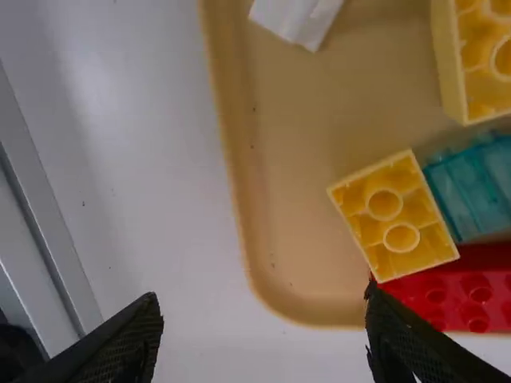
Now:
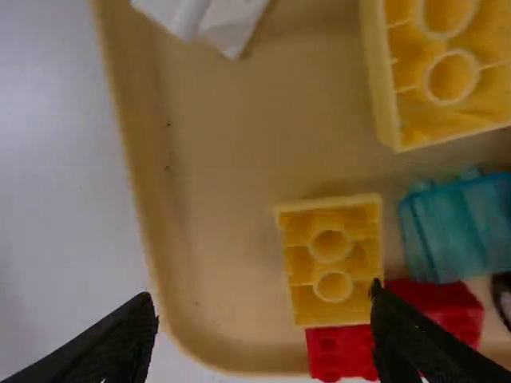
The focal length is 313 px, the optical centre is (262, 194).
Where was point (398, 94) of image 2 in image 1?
[466, 73]
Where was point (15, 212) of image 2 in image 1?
[126, 187]
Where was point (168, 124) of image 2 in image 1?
[254, 108]
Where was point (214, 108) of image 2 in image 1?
[294, 93]
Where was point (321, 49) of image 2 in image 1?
[391, 36]
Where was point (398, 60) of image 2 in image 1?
[466, 43]
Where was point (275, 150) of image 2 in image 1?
[347, 128]
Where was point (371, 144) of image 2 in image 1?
[436, 120]
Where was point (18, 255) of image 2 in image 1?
[127, 222]
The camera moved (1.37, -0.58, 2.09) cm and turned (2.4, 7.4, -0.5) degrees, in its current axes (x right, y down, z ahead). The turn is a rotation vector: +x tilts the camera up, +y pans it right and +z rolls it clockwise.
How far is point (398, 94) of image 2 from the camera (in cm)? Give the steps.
Match in image 1: (466, 73)
Lens distortion: small
Corrected for the turn = (466, 73) rotated by (-2.4, -7.4, 0.5) degrees = (411, 97)
Shift in x = 411 - 398 = 13 px
Pixels from centre = 411 - 262 = 149 px
Depth = (focal length * move right - pixels from centre * move ahead) / shift = (313 * 1.37 - 149 * 2.09) / 13 = (428.81 - 311.41) / 13 = 117.4 / 13 = 9.0 cm
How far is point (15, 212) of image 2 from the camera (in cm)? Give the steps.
Match in image 1: (126, 187)
Lens distortion: small
Corrected for the turn = (126, 187) rotated by (-2.4, -7.4, 0.5) degrees = (75, 199)
Shift in x = 75 - 15 = 60 px
Pixels from centre = 75 - 262 = -187 px
Depth = (focal length * move right - pixels from centre * move ahead) / shift = (313 * 1.37 - (-187) * 2.09) / 60 = (428.81 - (-390.83)) / 60 = 819.64 / 60 = 13.7 cm
